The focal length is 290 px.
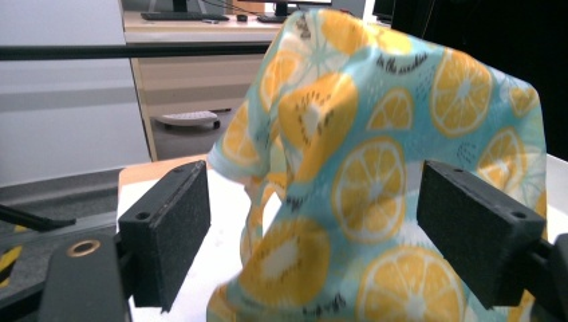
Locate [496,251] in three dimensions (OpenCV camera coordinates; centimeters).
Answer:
(5.0, 2.1, 6.8)

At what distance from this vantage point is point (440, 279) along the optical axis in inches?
5.21

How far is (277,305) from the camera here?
131mm

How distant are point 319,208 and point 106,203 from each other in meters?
1.502

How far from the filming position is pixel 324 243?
0.417ft

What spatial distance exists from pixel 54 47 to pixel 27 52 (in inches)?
2.74

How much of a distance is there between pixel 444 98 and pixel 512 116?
60 mm

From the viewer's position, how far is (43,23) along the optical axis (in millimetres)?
1077

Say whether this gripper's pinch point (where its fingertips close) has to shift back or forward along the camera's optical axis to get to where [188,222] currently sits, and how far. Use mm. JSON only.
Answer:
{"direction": "back", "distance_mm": 25}

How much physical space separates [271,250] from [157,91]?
57.67 inches

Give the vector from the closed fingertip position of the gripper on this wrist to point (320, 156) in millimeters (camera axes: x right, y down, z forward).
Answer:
(5, -9, 5)

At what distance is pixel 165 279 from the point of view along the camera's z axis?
74mm

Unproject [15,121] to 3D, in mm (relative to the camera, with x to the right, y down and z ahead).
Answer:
(-1104, -163, 1183)

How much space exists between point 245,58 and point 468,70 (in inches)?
58.11

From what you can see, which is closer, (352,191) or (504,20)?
(352,191)

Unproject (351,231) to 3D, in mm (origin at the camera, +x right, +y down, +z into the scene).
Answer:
(30, 32, 132)

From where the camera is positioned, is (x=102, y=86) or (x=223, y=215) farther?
(x=102, y=86)

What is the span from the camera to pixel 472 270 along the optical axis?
76 millimetres

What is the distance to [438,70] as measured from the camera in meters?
0.136

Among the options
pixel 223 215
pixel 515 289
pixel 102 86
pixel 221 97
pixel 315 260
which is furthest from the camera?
pixel 221 97

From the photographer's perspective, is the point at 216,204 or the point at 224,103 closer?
the point at 216,204

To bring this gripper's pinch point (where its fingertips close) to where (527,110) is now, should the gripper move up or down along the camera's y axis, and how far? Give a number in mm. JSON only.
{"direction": "up", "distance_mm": 38}

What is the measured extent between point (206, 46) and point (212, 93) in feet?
1.477

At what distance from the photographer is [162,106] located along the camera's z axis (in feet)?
4.762

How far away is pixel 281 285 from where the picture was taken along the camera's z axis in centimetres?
12.9

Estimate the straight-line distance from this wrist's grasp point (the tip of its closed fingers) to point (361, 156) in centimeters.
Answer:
3.1

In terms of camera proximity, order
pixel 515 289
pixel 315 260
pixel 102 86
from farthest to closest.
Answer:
pixel 102 86, pixel 315 260, pixel 515 289
